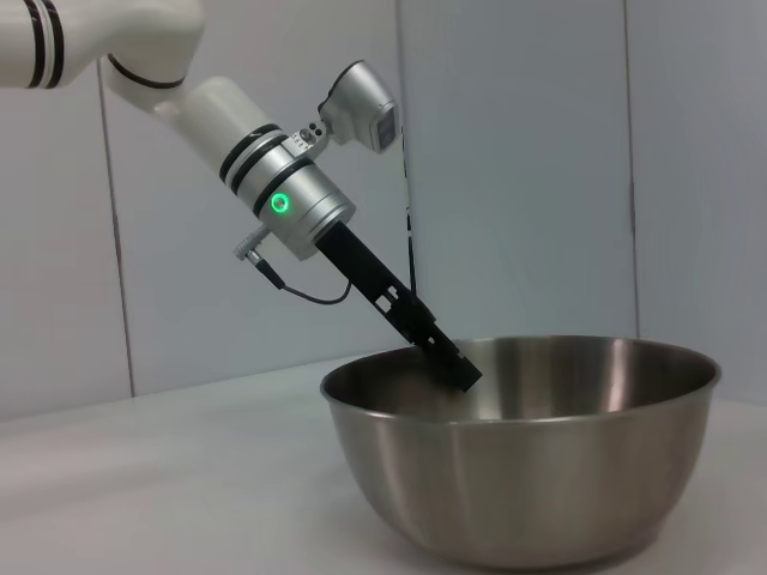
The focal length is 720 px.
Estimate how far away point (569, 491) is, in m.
0.320
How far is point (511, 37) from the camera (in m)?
0.827
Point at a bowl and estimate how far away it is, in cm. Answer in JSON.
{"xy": [527, 480], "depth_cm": 31.8}
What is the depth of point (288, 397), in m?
0.787
